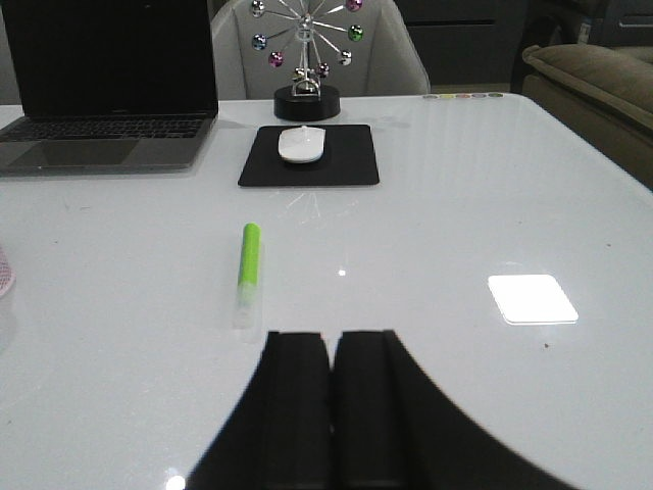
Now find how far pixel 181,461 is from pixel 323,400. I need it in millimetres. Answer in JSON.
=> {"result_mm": 224}
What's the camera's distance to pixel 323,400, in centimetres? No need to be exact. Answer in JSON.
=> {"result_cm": 9}
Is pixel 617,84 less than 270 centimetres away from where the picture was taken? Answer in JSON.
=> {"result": true}
